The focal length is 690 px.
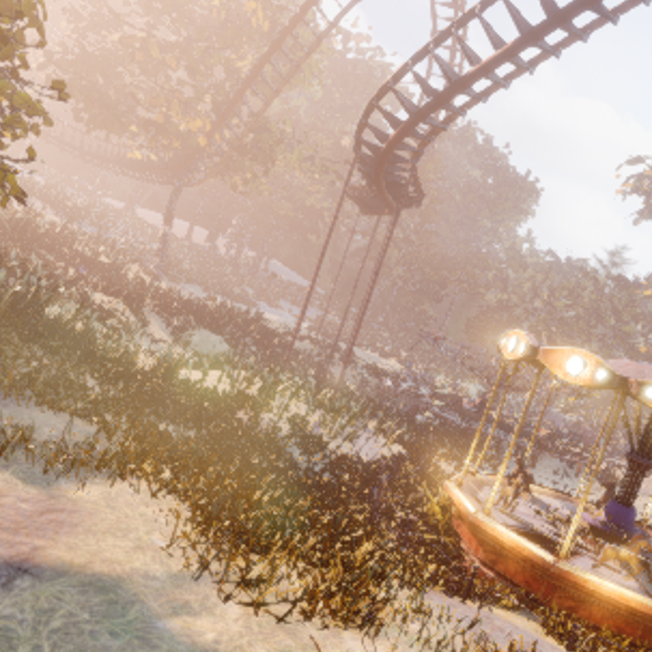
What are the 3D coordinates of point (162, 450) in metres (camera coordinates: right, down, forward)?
(-2.51, 2.03, 11.20)

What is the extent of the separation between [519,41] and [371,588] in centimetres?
1458

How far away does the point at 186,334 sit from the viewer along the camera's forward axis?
3185 centimetres

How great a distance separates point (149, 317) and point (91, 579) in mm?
23421

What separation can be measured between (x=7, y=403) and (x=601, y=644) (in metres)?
10.4

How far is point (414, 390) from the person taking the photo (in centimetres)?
3745

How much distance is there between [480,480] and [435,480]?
3807 millimetres

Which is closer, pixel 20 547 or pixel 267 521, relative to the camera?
pixel 20 547

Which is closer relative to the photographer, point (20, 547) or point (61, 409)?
point (20, 547)

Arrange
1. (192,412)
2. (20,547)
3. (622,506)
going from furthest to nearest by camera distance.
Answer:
(192,412) → (622,506) → (20,547)

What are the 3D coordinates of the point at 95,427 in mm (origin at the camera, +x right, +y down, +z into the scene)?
(-3740, 1751, 11957)

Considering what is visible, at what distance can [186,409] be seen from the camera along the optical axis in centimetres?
1776

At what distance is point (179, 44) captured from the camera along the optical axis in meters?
39.9

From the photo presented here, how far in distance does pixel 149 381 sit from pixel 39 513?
37.0 ft

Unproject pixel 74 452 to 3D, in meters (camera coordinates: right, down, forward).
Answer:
(-3.39, 1.81, 9.91)

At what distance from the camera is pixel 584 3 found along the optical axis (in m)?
15.6

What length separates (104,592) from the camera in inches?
262

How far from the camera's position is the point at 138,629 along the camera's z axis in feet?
20.3

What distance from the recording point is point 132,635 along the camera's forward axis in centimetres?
606

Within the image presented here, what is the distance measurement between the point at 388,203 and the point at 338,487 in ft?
44.3

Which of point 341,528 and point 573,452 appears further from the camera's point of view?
point 573,452

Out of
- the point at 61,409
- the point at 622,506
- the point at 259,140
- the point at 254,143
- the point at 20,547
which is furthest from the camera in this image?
the point at 254,143

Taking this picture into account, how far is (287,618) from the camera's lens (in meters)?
7.14
